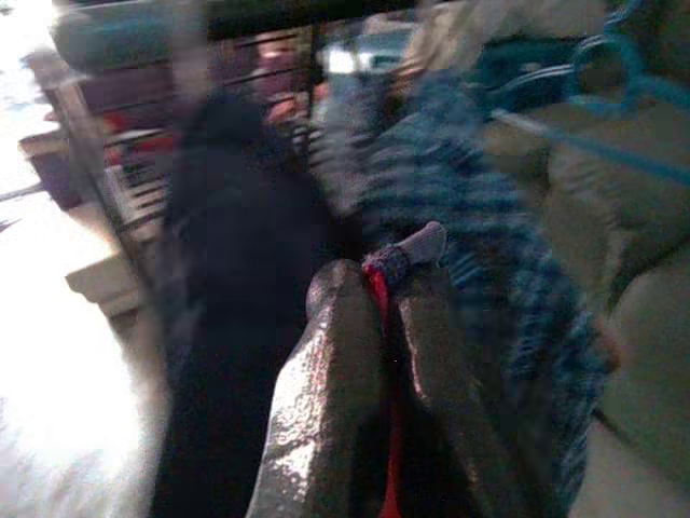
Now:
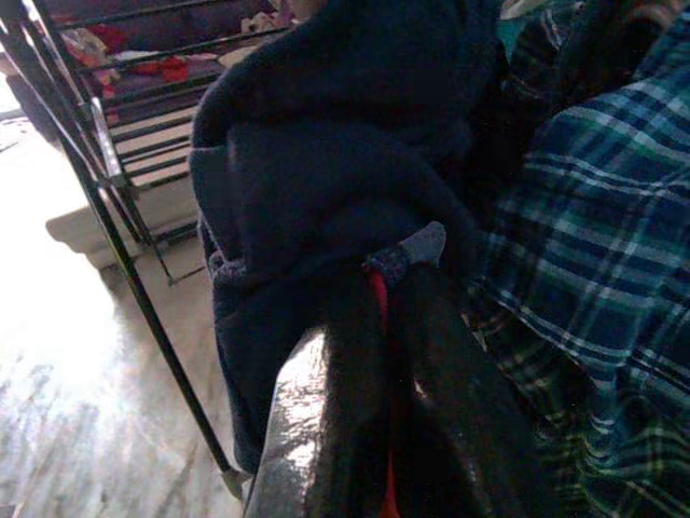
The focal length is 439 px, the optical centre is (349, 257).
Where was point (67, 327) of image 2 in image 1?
[80, 369]
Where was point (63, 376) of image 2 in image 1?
[76, 411]
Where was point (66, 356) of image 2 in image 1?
[79, 394]
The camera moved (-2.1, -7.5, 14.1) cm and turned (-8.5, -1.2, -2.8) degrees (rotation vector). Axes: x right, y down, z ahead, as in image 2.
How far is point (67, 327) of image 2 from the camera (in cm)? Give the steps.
Same point in image 1: (80, 369)
Lens distortion: small
Without the rotation = (80, 369) rotated by (8.5, 1.2, 2.8) degrees = (95, 288)
Parallax in y = 288 - 327 = -39 px
Pixels from centre = 288 - 257 = 31 px
Depth = (focal length × move down - pixels from centre × move ahead) / parallax = (439 × (-7.5) - 31 × 14.1) / (-39) = (-3292.5 - 437.1) / (-39) = -3729.6 / (-39) = 95.6 cm
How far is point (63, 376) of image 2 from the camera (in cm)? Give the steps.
Same point in image 1: (76, 411)
Lens distortion: small
Without the rotation = (76, 411) rotated by (8.5, 1.2, 2.8) degrees = (93, 327)
Parallax in y = 327 - 376 = -49 px
Pixels from centre = 327 - 257 = 70 px
Depth = (focal length × move down - pixels from centre × move ahead) / parallax = (439 × (-7.5) - 70 × 14.1) / (-49) = (-3292.5 - 987) / (-49) = -4279.5 / (-49) = 87.3 cm
